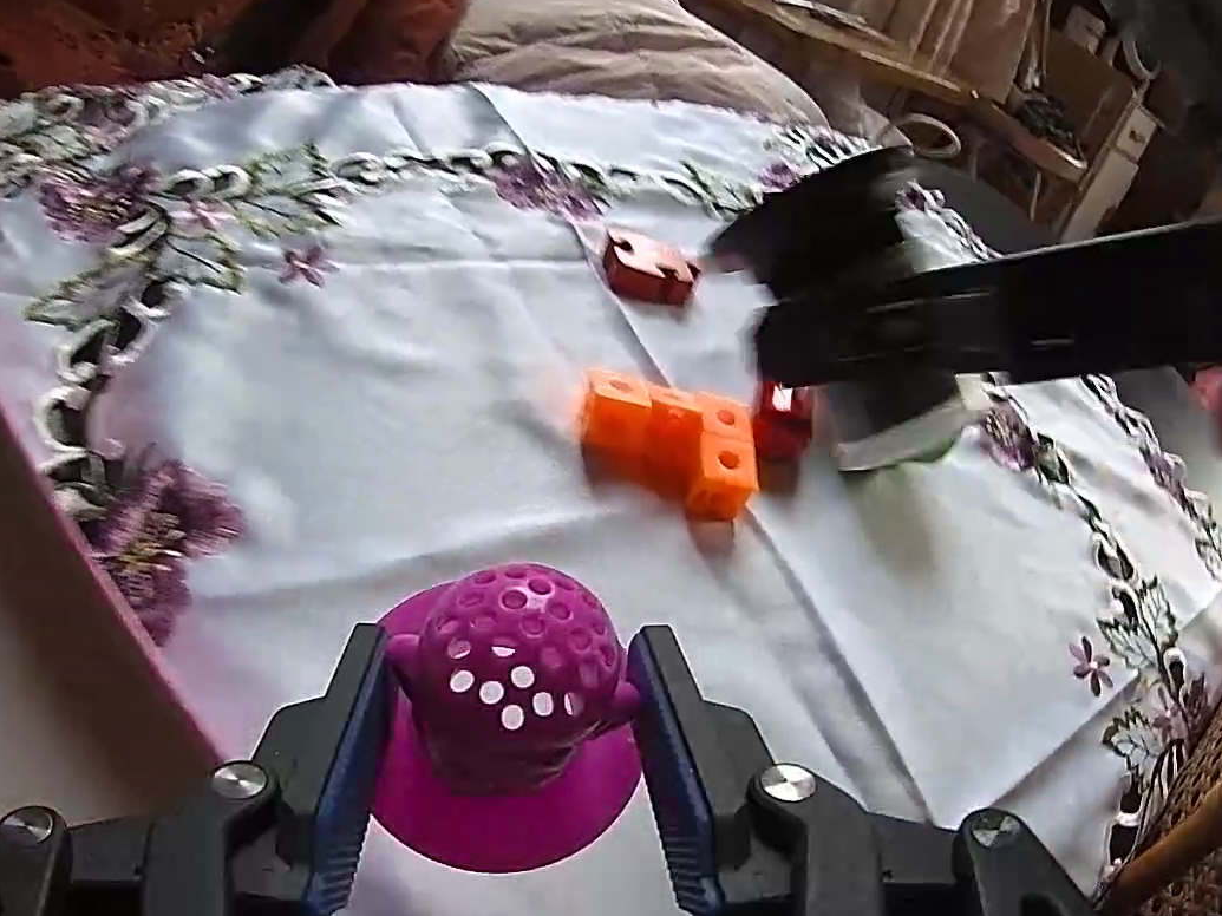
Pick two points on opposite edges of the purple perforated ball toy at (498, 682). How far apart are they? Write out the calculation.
True span ~ 3.0 cm
Endpoints: (414, 719), (614, 634)
Apparent span = sqrt((614 - 414)**2 + (719 - 634)**2) = 217 px
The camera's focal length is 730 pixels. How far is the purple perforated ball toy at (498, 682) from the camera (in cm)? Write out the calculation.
Depth = focal length * true span / apparent span = 730 * 3.0 / 217 = 10.1 cm
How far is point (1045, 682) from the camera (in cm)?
21.4
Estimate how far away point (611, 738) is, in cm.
12.1
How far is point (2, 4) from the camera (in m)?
0.500
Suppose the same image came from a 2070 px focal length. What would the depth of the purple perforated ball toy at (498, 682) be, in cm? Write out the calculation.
Depth = focal length * true span / apparent span = 2070 * 3.0 / 217 = 28.6 cm
